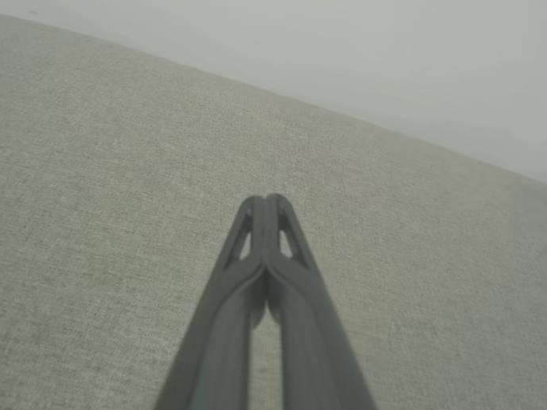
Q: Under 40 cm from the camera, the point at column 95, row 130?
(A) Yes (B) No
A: A
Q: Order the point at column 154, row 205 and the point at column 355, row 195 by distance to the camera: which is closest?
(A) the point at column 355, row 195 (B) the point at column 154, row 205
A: B
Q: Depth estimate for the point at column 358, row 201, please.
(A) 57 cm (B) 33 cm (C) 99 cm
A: B
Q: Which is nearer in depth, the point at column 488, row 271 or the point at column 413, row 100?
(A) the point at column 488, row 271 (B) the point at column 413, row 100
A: A
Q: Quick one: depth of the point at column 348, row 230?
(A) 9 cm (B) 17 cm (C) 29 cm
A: C
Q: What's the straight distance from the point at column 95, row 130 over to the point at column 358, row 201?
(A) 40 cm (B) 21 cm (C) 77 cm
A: B
